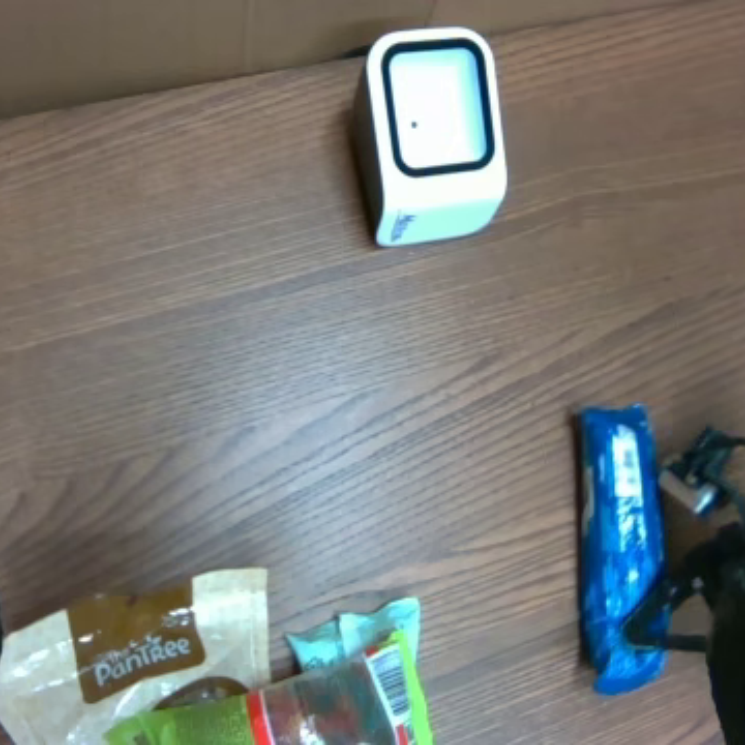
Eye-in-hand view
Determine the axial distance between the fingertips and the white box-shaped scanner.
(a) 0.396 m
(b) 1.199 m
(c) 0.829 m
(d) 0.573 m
(a) 0.396 m
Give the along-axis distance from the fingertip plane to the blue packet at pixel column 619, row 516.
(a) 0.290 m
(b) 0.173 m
(a) 0.290 m
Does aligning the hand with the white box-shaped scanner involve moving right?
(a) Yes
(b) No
(a) Yes
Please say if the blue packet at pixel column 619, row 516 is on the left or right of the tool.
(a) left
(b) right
(b) right
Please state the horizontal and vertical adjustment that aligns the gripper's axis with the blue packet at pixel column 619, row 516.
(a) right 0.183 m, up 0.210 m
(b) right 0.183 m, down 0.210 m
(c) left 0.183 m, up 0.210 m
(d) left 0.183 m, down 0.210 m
(b) right 0.183 m, down 0.210 m
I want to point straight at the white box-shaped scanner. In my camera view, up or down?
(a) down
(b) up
(b) up
